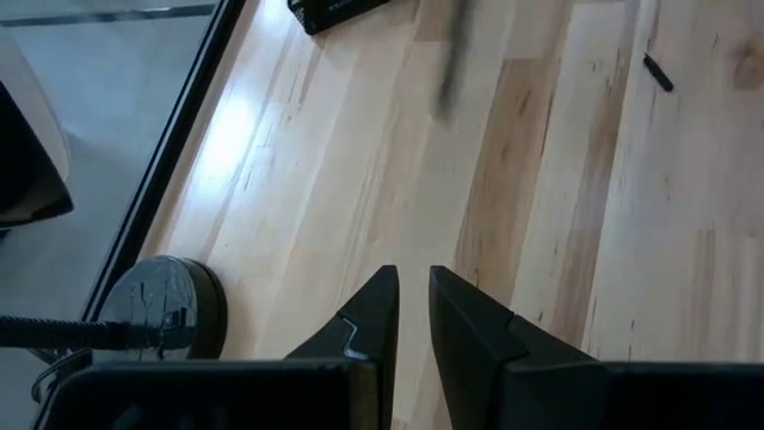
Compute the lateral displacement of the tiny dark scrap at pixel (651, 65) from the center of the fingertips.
right: 170 millimeters
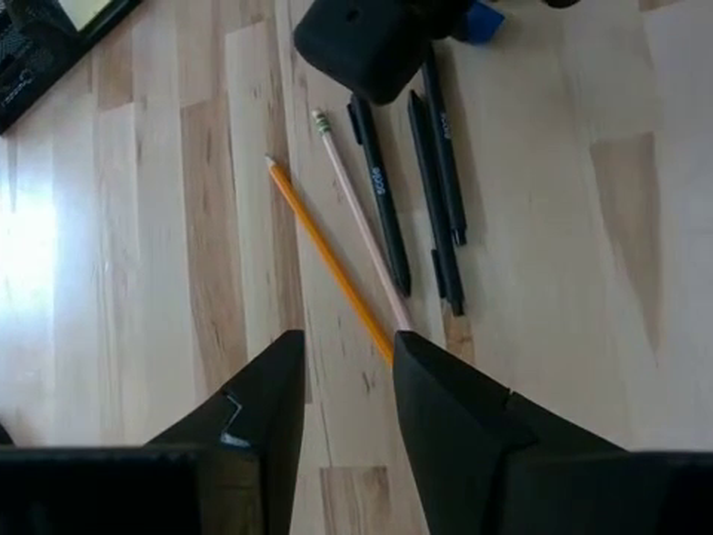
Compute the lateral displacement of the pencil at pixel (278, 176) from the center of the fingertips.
left: 36 millimeters
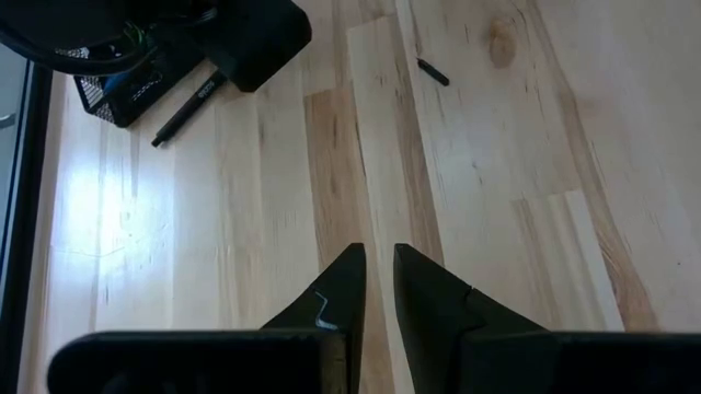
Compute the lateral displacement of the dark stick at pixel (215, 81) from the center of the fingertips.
left: 139 millimeters
